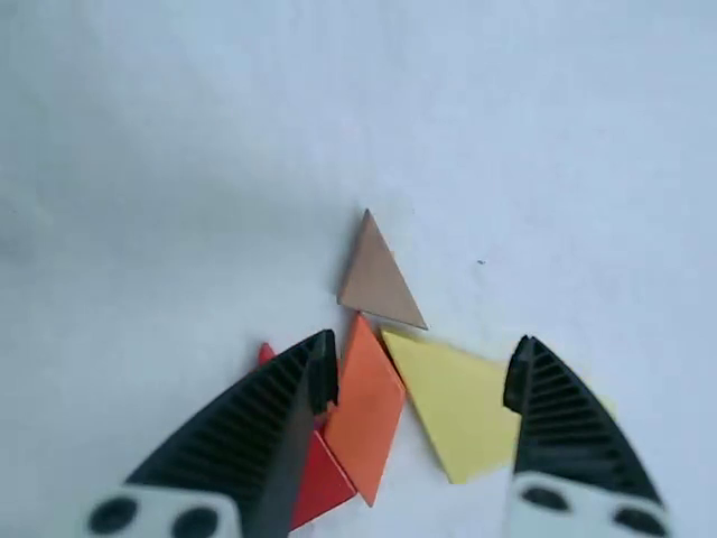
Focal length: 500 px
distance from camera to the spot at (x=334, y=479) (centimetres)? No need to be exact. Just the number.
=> 19
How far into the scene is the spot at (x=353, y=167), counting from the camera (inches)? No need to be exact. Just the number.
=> 7
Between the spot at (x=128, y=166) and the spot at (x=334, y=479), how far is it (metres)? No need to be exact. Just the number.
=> 0.14
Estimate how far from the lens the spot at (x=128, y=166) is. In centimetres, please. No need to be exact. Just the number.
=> 17
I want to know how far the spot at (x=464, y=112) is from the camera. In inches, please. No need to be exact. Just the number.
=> 7
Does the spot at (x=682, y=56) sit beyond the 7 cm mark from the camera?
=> yes
